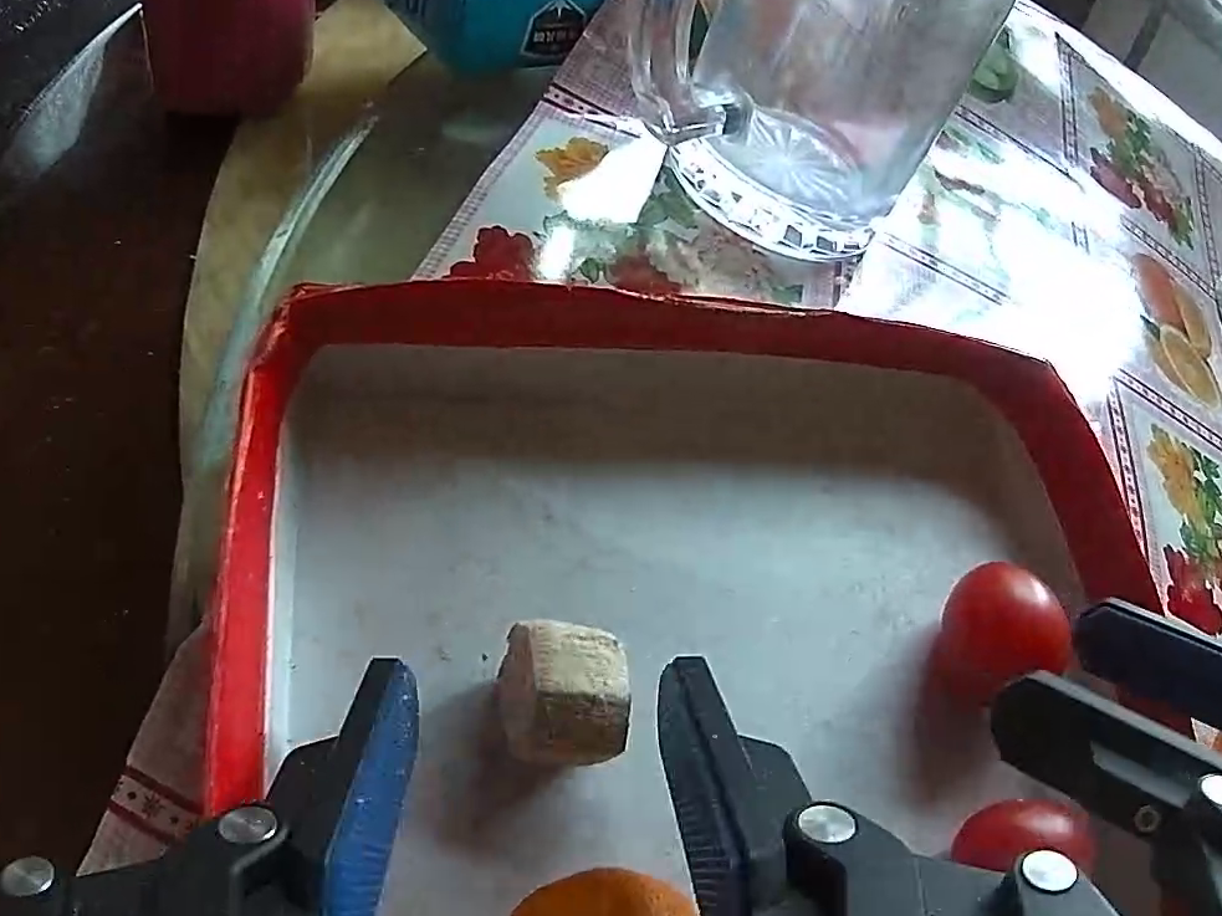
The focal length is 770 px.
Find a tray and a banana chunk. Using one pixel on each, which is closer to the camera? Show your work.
Tray: at (770, 492), depth ≈ 17.1 cm
Banana chunk: at (562, 677), depth ≈ 12.0 cm
Depths: 12.0 < 17.1
Closer to the camera: banana chunk
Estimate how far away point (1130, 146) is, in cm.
31.0
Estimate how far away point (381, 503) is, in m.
0.15
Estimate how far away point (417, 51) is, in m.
0.30
